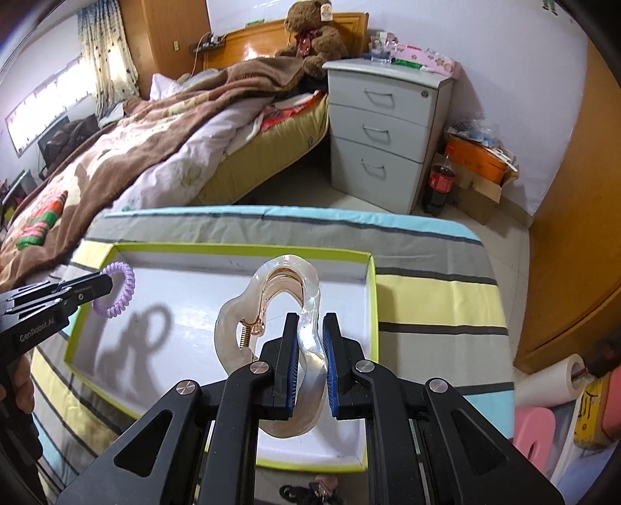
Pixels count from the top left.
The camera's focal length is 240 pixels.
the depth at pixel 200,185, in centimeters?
54.3 centimeters
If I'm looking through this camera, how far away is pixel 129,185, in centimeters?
44.6 centimeters
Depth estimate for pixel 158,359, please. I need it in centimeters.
16.2 centimeters
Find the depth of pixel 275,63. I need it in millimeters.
735 millimeters
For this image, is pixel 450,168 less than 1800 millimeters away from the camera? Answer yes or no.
yes
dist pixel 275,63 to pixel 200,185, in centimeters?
67.5 centimeters
